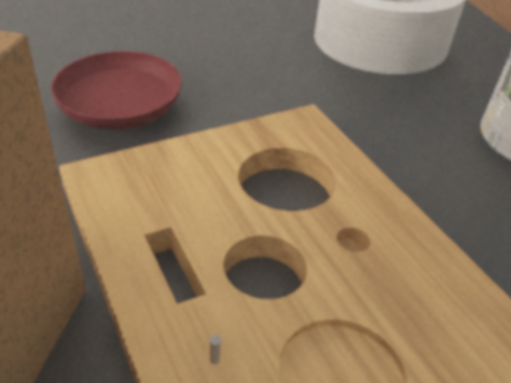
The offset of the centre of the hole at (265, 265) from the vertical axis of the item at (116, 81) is 18.6 centimeters.
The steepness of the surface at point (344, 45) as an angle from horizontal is 90 deg.
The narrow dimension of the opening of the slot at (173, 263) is 1.4 centimeters.
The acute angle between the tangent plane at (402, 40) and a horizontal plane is 90 deg.
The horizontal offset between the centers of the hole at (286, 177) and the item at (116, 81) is 14.5 centimeters.
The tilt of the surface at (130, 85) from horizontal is 0 deg.
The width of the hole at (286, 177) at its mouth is 5.4 centimeters.
